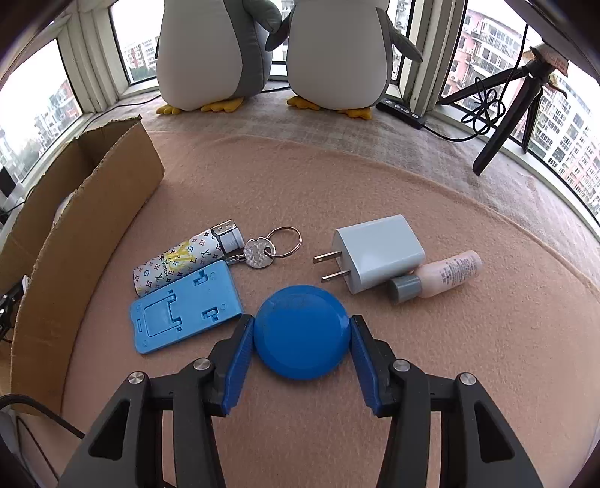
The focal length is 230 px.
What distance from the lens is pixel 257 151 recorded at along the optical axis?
195 millimetres

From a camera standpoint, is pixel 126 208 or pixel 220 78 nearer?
pixel 126 208

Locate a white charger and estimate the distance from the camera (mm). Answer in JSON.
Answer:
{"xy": [378, 252], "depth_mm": 122}

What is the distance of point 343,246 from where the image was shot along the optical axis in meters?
0.125

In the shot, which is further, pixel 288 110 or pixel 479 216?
pixel 288 110

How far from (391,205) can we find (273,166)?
0.102m

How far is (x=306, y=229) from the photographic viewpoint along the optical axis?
155 millimetres

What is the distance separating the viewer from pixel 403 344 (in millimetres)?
120

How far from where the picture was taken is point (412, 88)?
0.230 metres

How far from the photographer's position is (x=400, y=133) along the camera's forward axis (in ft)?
0.732

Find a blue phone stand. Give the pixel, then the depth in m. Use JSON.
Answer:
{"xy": [184, 313], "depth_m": 0.121}

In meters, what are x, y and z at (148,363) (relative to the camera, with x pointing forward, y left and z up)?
(0.111, 0.095, -0.064)

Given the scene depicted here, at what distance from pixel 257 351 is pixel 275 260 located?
5.8 centimetres

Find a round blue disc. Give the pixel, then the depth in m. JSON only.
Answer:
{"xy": [302, 332], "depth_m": 0.110}

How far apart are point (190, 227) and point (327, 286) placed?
10.7 centimetres

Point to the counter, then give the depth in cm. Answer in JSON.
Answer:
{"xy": [468, 356], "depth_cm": 11.3}

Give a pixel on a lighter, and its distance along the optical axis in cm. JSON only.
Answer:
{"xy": [184, 259], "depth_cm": 13.3}

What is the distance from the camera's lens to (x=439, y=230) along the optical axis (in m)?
0.158

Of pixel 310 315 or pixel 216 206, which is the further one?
pixel 216 206

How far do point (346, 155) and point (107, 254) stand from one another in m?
0.219

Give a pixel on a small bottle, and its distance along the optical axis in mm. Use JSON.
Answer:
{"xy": [439, 277], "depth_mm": 119}

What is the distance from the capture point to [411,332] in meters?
0.123

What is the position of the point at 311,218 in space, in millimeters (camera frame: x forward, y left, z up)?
(159, -7, 29)
